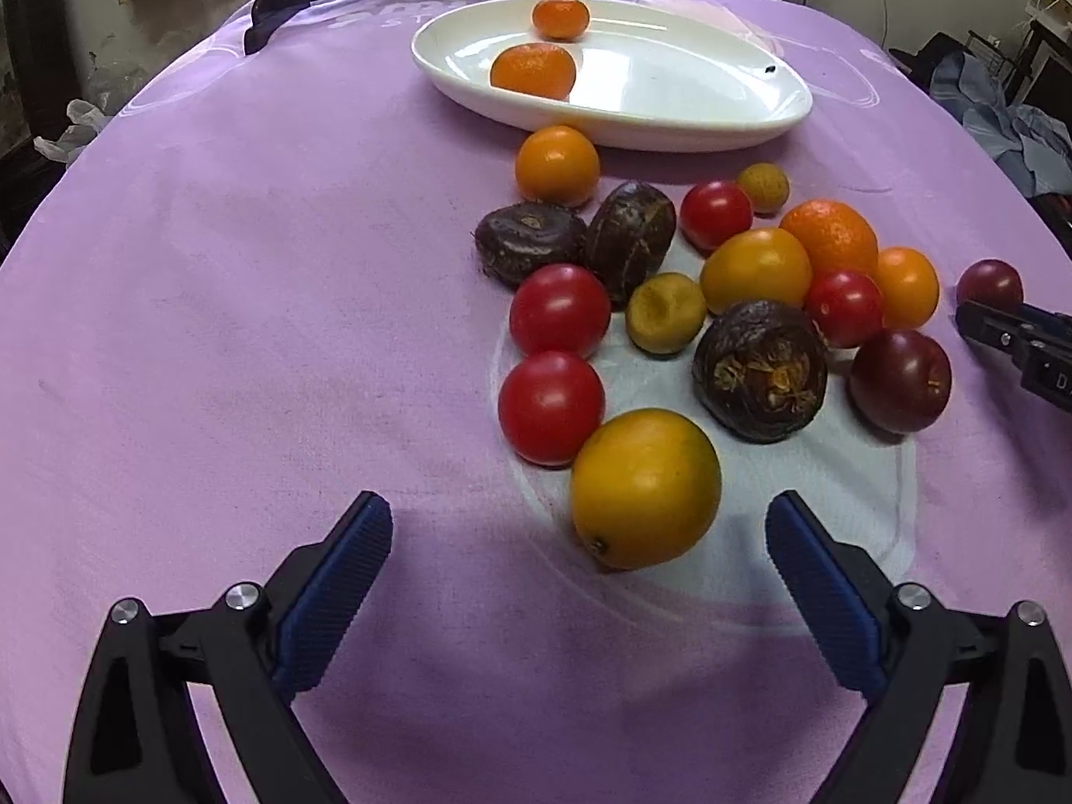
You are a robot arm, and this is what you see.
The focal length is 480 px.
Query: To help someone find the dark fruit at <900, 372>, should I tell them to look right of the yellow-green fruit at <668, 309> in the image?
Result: Yes
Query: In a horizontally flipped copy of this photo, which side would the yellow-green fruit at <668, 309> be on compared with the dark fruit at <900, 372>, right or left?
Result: Right
